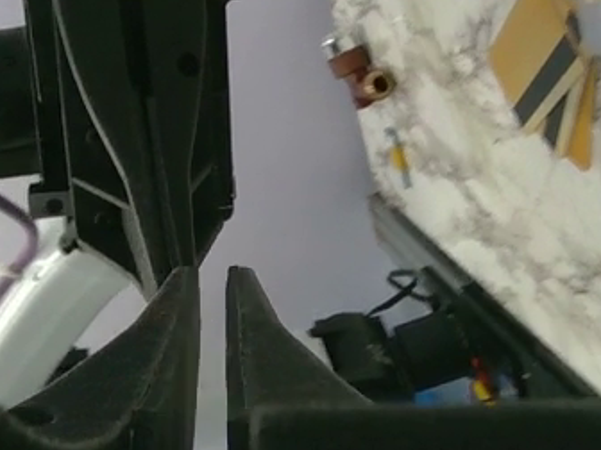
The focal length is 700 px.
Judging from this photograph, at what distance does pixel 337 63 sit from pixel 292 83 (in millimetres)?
181

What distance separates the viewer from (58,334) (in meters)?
0.431

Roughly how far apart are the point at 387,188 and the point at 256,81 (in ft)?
0.660

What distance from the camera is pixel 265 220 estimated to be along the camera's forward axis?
89.8 cm

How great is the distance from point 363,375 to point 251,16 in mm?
434

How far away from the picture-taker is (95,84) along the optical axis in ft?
0.706

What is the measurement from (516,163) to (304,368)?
377 millimetres

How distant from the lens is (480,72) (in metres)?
0.441

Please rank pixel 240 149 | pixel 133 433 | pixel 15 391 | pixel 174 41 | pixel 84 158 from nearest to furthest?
pixel 133 433 → pixel 174 41 → pixel 84 158 → pixel 15 391 → pixel 240 149

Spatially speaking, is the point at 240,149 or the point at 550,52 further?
the point at 240,149

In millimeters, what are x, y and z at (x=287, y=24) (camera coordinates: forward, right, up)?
(816, -16, 237)

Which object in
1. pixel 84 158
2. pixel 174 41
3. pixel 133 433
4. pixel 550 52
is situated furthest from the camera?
pixel 550 52

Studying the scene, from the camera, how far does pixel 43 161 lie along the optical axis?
0.257m

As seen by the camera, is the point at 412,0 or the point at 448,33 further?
the point at 412,0

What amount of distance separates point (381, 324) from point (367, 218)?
0.277 meters

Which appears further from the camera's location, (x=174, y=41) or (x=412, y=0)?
(x=412, y=0)

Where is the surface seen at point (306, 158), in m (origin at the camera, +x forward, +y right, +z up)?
(0.878, 0.007, 0.084)

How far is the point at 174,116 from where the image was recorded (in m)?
0.215

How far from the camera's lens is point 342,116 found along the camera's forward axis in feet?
2.843

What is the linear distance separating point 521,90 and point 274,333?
0.317m

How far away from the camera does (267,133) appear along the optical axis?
2.815ft

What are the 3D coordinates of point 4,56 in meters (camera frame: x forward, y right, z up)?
(0.300, -0.132, 0.076)

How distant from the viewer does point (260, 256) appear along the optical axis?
91.3 centimetres
